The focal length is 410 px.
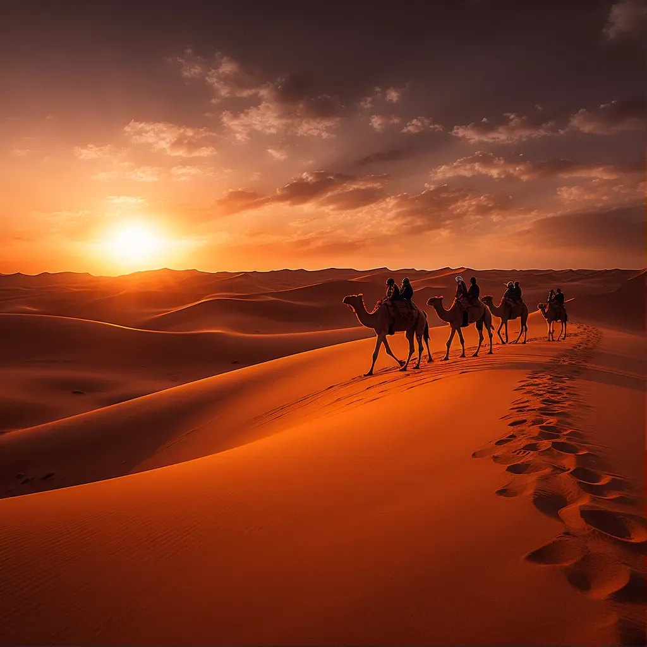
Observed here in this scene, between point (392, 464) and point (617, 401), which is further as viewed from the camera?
point (617, 401)

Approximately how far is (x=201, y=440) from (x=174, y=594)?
8.71 meters

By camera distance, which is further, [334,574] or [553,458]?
[553,458]

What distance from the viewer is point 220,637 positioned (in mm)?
1984

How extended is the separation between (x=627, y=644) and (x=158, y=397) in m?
14.3

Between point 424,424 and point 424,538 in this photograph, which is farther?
point 424,424

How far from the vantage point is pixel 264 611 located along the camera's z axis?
2123 mm

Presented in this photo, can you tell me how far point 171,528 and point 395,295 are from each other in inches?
345

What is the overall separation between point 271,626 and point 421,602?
74cm

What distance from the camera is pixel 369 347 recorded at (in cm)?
1723

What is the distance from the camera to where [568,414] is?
5148 millimetres

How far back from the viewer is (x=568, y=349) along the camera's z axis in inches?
524

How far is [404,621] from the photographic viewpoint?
6.32 ft

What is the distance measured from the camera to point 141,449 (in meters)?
11.1

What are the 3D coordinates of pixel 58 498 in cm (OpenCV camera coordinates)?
(-271, 180, 425)

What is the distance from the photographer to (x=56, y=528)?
129 inches

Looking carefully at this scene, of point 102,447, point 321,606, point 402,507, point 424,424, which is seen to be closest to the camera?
point 321,606

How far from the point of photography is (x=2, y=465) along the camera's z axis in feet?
34.2

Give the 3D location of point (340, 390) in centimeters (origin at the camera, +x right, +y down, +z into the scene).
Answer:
(44, 169, 1054)

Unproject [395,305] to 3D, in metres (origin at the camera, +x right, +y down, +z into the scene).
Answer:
(1.92, -0.48, 11.01)

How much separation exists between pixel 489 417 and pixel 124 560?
14.1 feet

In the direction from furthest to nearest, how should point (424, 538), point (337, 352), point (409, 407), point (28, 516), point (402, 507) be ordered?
point (337, 352) → point (409, 407) → point (28, 516) → point (402, 507) → point (424, 538)

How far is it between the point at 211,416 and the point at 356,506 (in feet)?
32.9
